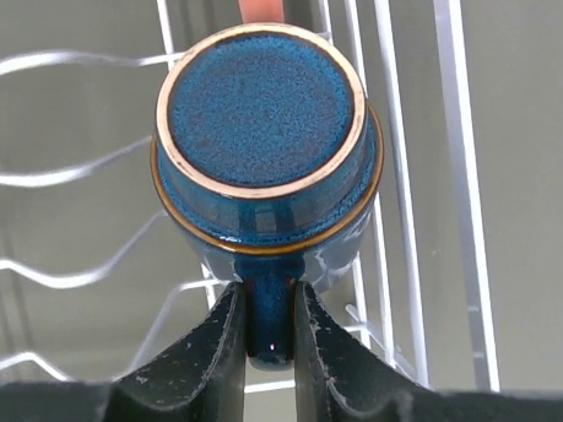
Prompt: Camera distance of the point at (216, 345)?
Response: 0.094 m

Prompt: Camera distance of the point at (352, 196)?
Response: 0.128 m

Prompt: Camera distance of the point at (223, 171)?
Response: 0.118 m

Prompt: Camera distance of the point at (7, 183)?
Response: 0.215 m

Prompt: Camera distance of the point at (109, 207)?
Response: 0.216 m

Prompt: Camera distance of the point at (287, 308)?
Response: 0.135 m

